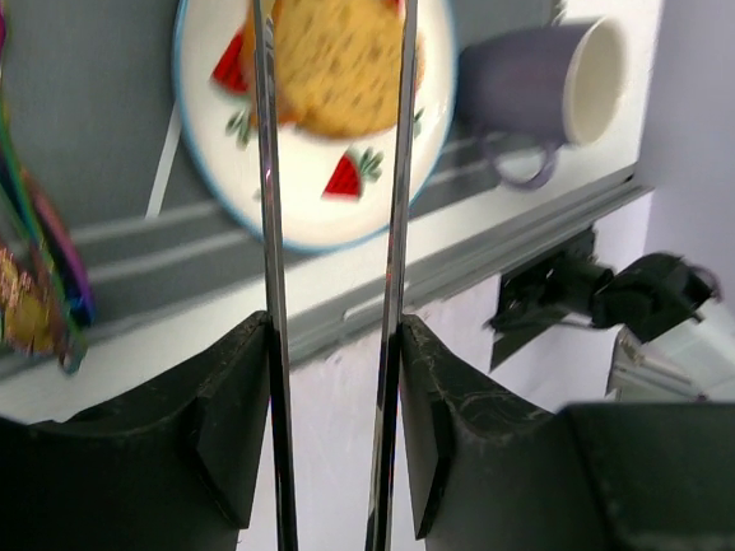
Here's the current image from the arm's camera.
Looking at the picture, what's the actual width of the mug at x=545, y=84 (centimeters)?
roughly 11 cm

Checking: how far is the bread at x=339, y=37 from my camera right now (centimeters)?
roughly 27 cm

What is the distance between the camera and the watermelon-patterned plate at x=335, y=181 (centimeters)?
roughly 33 cm

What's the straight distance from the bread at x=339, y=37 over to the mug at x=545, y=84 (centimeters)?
roughly 14 cm

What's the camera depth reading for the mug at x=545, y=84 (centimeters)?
roughly 32 cm

